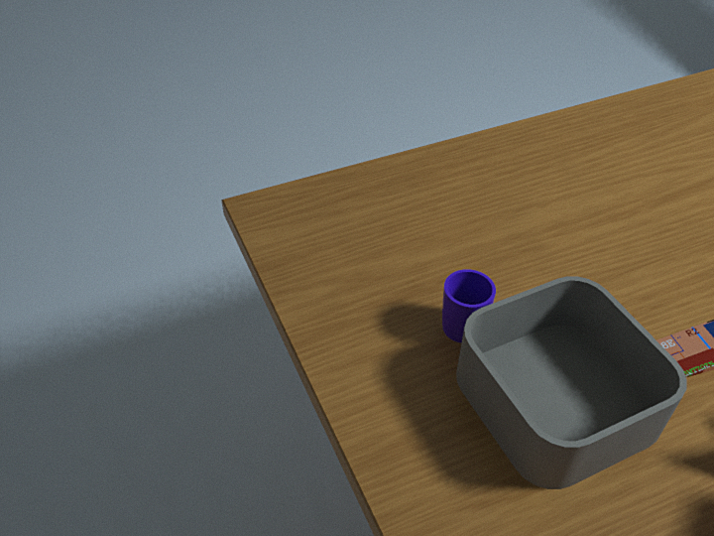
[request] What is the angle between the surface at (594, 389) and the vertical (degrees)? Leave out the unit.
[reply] 90
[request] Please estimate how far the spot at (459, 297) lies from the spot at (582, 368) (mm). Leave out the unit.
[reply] 148
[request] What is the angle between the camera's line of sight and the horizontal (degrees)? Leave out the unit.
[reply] 46
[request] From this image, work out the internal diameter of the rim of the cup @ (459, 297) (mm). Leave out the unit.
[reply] 46
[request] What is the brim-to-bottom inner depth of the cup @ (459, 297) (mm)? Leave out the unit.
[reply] 58
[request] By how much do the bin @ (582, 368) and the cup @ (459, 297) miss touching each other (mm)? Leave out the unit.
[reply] 9
